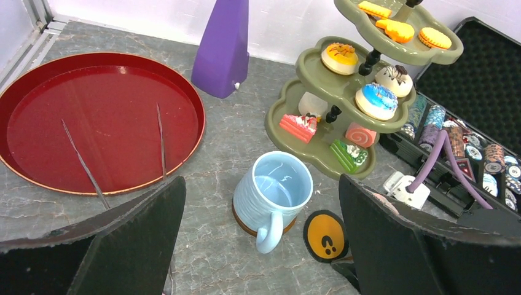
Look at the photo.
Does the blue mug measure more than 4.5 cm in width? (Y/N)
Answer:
Y.
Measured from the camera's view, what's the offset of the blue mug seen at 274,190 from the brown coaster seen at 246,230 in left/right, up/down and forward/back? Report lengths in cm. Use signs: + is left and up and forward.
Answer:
(-4.3, 5.3, 4.5)
